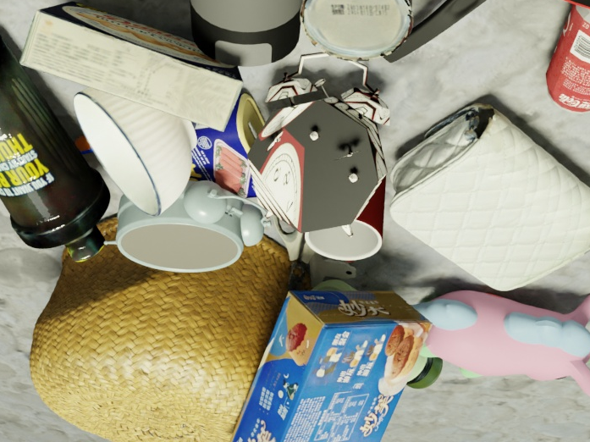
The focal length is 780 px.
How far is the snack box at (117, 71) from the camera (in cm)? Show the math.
Edges: (29, 28), (238, 97)
Actual size across the view ~ 16.7 cm
Apparent size = sqrt((238 - 29)**2 + (97 - 28)**2) = 220 px
Distance = focal length * actual size / apparent size = 780 * 16.7 / 220 = 59.2 cm
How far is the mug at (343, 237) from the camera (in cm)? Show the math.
Edges: (306, 243), (385, 188)
Actual size across the view ~ 9.5 cm
Apparent size = sqrt((385 - 306)**2 + (243 - 188)**2) = 96 px
Distance = focal length * actual size / apparent size = 780 * 9.5 / 96 = 77.2 cm
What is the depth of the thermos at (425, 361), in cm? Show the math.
Edges: (317, 285), (435, 382)
Actual size across the view ~ 18.7 cm
Apparent size = sqrt((435 - 317)**2 + (382 - 285)**2) = 153 px
Distance = focal length * actual size / apparent size = 780 * 18.7 / 153 = 95.3 cm
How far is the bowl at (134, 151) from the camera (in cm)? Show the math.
Edges: (73, 105), (194, 145)
Actual size across the view ~ 10.5 cm
Apparent size = sqrt((194 - 73)**2 + (145 - 105)**2) = 127 px
Distance = focal length * actual size / apparent size = 780 * 10.5 / 127 = 64.5 cm
